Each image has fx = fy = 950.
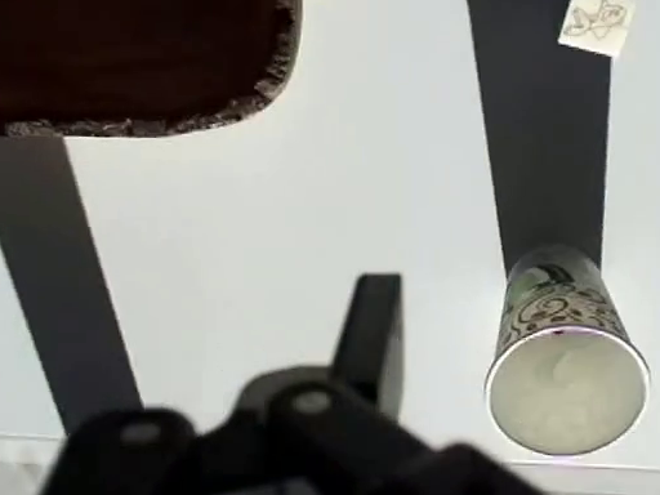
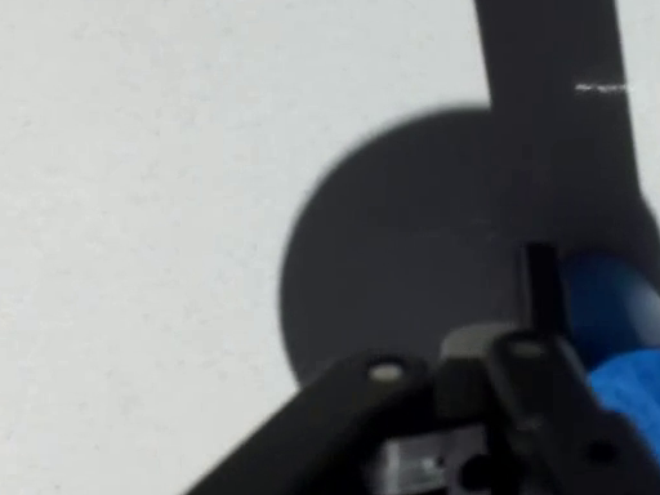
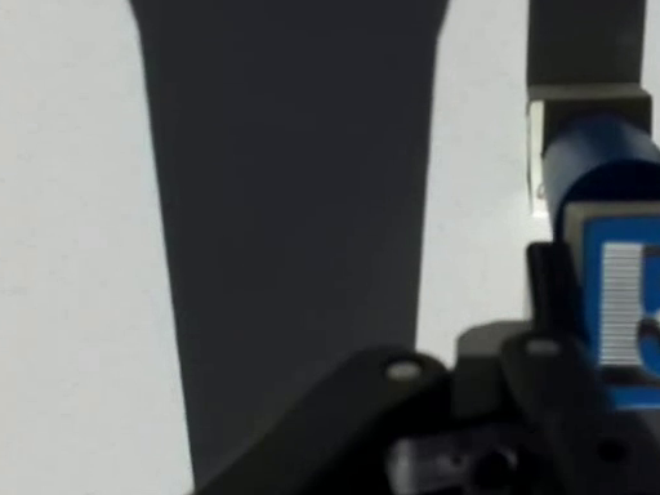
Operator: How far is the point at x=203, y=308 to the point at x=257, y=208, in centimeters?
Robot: 3.5 centimeters
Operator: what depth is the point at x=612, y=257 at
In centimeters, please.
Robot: 14.3 centimeters
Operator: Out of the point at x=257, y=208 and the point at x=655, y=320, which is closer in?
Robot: the point at x=655, y=320
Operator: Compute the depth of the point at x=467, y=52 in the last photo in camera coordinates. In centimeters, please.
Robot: 25.3 centimeters
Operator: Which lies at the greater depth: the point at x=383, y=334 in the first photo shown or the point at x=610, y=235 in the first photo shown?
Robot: the point at x=610, y=235 in the first photo shown
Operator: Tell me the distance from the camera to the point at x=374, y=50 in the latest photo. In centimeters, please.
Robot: 25.7 centimeters
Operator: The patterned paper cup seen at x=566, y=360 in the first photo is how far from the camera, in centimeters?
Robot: 50.2 centimeters
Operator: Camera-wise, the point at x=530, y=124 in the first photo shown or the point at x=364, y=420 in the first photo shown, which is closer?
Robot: the point at x=364, y=420 in the first photo shown
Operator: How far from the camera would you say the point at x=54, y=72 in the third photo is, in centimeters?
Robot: 27.3 centimeters
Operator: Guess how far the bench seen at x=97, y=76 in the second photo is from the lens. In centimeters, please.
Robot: 20.8 centimeters
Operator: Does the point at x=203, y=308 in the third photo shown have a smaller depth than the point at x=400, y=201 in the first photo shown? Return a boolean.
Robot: true
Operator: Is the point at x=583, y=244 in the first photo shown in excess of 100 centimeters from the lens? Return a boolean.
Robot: false
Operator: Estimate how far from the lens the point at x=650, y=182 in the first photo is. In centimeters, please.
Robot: 54.8 centimeters
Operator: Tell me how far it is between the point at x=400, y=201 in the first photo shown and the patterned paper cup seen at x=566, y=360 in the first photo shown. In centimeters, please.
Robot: 14.5 centimeters
